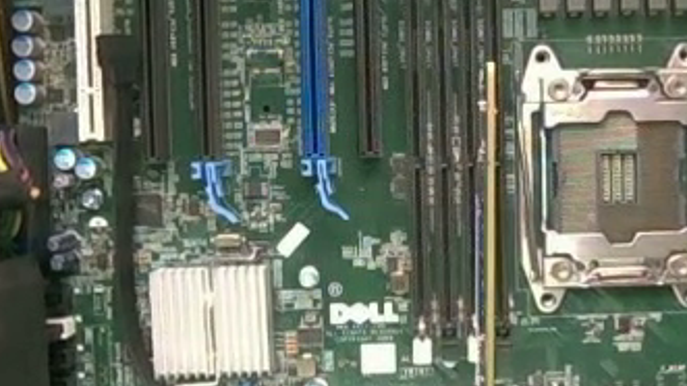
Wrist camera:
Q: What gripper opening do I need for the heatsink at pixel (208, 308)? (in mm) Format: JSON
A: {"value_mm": 45}
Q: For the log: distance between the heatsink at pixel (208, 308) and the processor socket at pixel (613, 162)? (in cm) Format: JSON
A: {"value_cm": 16.5}
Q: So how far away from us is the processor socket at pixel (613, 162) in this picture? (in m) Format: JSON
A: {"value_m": 0.318}
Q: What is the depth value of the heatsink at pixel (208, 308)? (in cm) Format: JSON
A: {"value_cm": 31.2}
